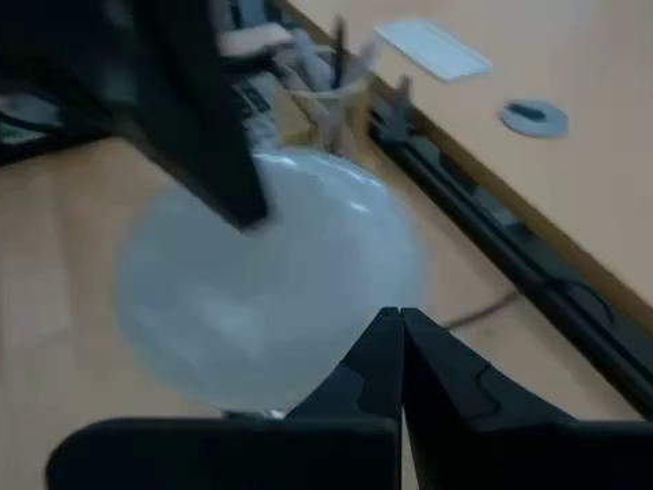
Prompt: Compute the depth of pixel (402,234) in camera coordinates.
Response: 148 millimetres

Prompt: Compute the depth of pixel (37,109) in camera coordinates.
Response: 464 millimetres

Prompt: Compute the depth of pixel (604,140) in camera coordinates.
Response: 439 millimetres

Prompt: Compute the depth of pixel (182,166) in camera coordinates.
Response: 117 millimetres

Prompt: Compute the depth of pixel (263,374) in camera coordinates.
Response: 131 millimetres

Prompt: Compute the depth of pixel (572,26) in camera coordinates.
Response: 624 millimetres

